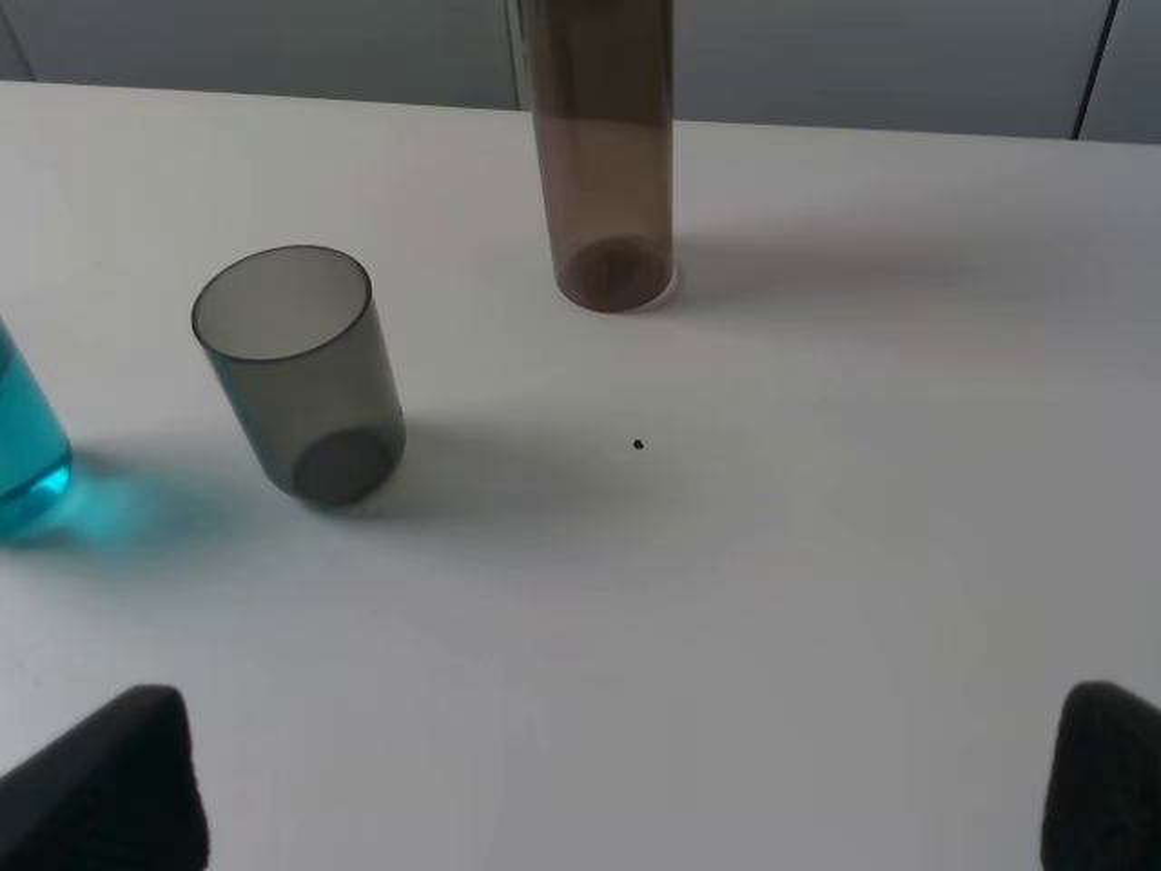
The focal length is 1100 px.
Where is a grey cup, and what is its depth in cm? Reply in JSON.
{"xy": [307, 372], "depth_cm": 36.8}
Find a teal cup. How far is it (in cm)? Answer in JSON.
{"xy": [20, 456], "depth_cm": 40.9}
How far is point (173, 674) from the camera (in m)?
0.368
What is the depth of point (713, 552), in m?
0.392
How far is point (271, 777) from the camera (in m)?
0.340
